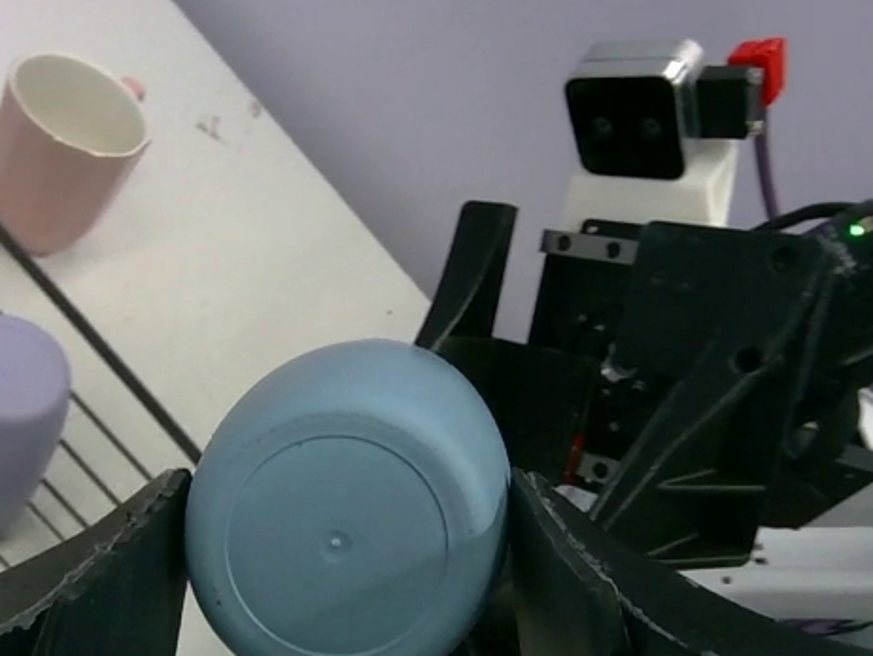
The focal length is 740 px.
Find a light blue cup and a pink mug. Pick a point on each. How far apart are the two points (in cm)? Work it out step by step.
Light blue cup: pixel (350, 490), depth ~ 12.4 cm
Pink mug: pixel (31, 178), depth ~ 43.1 cm
Difference across the image ~ 25.2 cm
Depth difference = 43.1 - 12.4 = 30.7 cm
Total distance = sqrt(difference across the image**2 + depth difference**2) = sqrt(25.2**2 + 30.7**2) = 39.7 cm
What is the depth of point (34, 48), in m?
0.596
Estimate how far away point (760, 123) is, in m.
0.245
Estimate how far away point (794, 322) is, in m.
0.210
